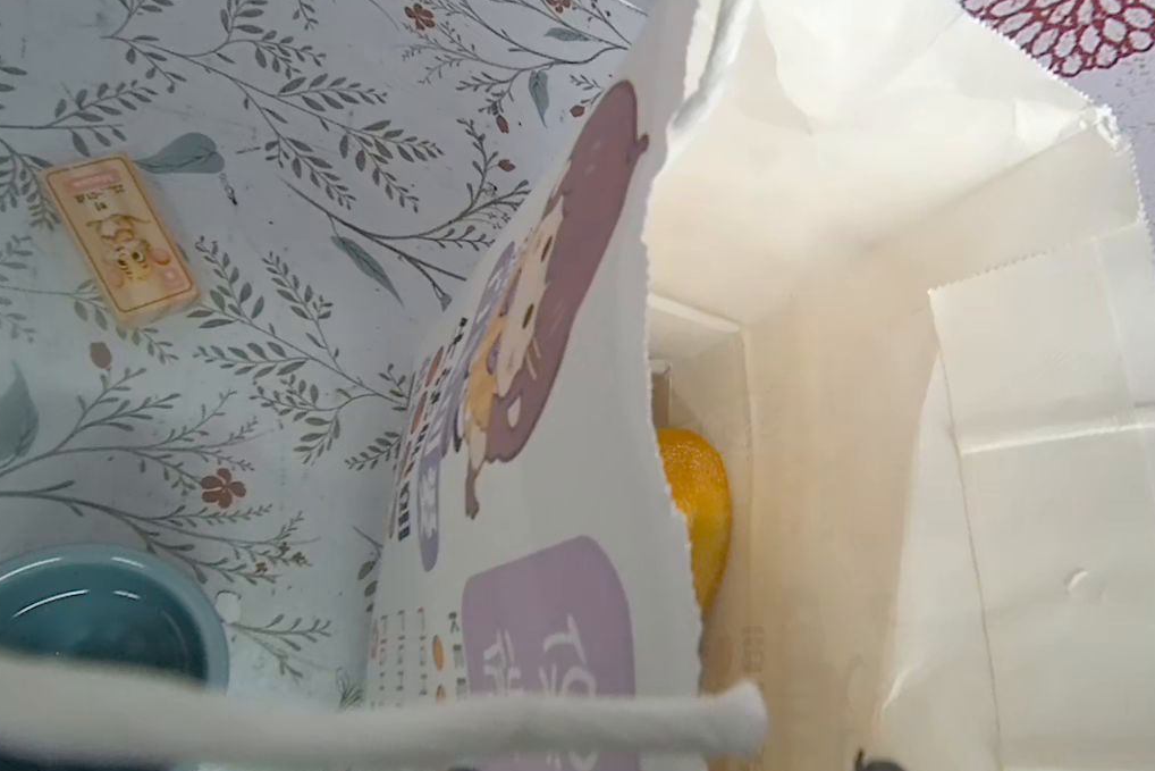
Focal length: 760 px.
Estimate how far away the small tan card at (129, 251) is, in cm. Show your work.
Actual span ≈ 6.2 cm
Opposite edges: (81, 162), (162, 312)
Span in the image = √((162 - 81)² + (312 - 162)²) = 170 px
Depth = focal length · actual span / span in the image = 760 · 6.2 / 170 = 27.7 cm
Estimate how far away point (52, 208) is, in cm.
28.3
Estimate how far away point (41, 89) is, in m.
0.300
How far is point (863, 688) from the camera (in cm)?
21.1
